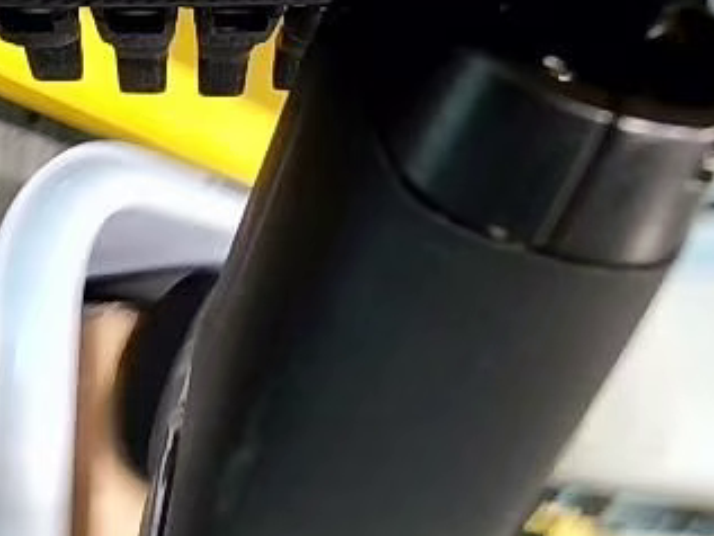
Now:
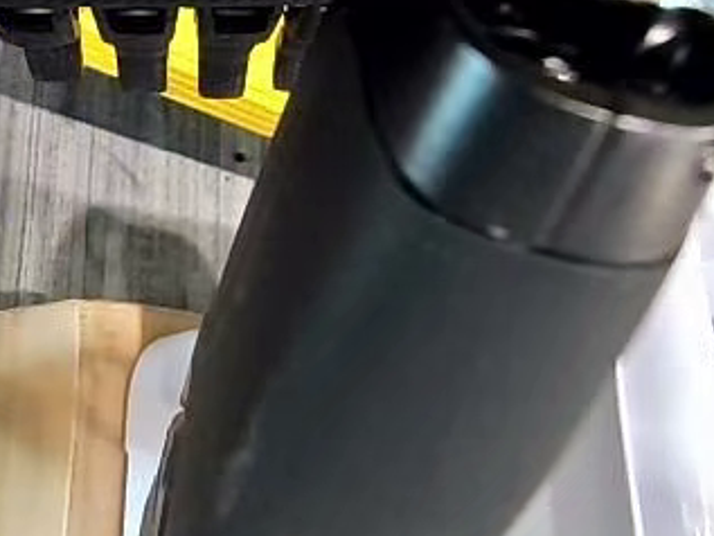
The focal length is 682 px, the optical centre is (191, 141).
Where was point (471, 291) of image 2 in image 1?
on the gripper
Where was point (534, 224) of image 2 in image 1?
on the gripper
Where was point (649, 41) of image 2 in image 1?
on the gripper
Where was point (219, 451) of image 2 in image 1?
on the gripper
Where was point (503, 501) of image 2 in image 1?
on the gripper
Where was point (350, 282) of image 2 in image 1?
on the gripper
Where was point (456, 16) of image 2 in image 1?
on the gripper
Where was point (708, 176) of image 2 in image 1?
on the gripper
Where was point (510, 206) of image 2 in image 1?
on the gripper
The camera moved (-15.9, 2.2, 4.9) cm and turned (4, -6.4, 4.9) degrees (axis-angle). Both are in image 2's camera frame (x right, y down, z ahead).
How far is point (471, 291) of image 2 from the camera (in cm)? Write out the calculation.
Match in image 1: it moves with the camera, so can't triangulate
Estimated depth ≈ 6.7 cm
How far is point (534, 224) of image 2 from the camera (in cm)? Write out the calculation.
Match in image 1: it moves with the camera, so can't triangulate
Estimated depth ≈ 6.3 cm
